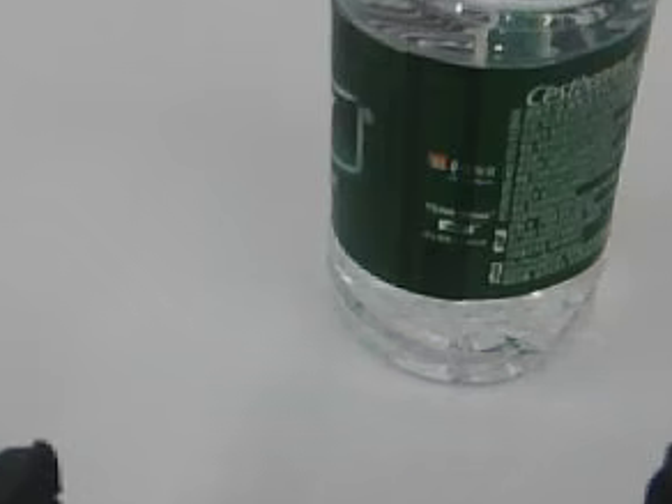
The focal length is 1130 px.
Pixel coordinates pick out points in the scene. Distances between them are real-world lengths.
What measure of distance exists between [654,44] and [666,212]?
8.1 cm

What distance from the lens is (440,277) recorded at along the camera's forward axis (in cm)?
21.7

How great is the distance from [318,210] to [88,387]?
7.5cm

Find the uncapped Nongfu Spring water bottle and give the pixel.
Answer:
[491, 132]

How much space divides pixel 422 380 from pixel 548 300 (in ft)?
0.11

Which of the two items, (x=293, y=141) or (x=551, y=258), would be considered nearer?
(x=551, y=258)

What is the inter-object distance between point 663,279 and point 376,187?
91 millimetres

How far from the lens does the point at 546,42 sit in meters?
0.18

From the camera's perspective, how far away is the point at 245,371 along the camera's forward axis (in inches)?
9.58

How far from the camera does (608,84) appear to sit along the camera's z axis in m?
0.20

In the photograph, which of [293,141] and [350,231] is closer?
[350,231]

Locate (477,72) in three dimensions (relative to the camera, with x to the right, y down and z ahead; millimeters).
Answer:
(24, -30, 187)

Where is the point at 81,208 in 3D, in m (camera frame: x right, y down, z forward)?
(-0.063, -0.011, 0.282)

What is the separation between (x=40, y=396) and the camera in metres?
0.24

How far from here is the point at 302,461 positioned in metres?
0.23

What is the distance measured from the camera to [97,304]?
0.26 meters

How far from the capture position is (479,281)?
21.7 centimetres
